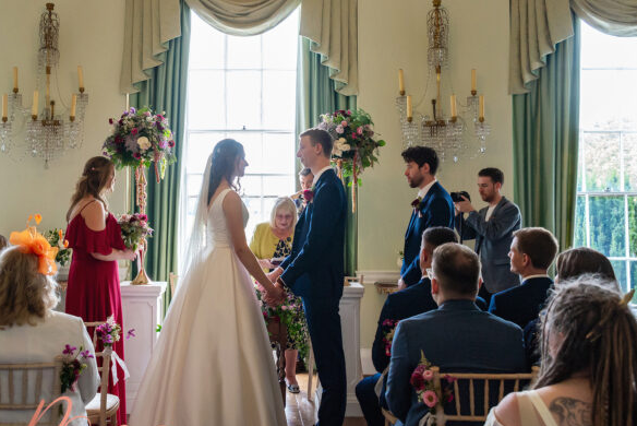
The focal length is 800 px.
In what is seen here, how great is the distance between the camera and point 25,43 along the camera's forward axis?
619 centimetres

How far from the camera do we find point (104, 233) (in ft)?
15.7

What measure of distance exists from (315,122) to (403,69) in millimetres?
834

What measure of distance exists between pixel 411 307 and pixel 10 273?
69.7 inches

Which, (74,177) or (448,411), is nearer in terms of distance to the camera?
(448,411)

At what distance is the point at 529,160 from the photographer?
6.79 meters

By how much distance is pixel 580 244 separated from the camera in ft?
23.6

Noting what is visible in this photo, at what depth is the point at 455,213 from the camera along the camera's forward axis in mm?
5863

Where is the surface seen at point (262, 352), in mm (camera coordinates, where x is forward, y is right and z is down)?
(4083, -289, 700)

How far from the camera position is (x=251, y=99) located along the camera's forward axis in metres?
6.98

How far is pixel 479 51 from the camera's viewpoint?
6519 mm

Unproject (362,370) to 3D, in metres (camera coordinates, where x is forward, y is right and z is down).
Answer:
(5.78, 0.30, 1.10)

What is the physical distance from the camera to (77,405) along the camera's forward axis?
3012 mm

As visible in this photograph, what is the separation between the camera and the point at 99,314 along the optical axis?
15.8 feet

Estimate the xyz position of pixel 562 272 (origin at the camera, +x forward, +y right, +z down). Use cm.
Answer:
(317, 91, 22)

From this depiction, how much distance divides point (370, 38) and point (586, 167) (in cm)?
228

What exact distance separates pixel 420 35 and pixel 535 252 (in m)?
3.41

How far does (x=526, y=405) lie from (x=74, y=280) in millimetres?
3500

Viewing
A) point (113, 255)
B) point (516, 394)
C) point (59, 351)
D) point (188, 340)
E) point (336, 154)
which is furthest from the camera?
point (336, 154)

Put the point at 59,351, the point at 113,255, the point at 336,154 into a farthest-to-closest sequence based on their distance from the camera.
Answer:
the point at 336,154 → the point at 113,255 → the point at 59,351

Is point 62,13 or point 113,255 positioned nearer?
point 113,255

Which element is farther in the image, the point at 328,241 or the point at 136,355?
the point at 136,355

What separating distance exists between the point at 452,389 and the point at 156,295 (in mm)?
3212
